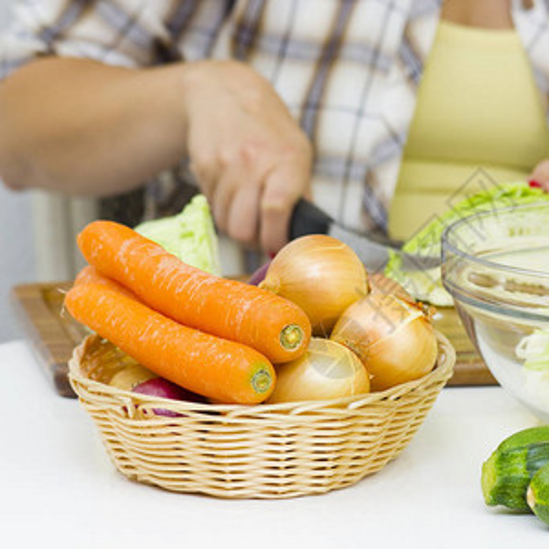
For the onion seen at (388,339), the width is 7 cm.
The physical width of the carrot seen at (196,293) comes out to 4 cm.
Lengthwise, the carrot seen at (196,293) comes in at around 17 cm.
Between the wicker basket and the knife, the lens is nearest to the wicker basket.
The carrot seen at (196,293) has a depth from the camera of 109 cm.
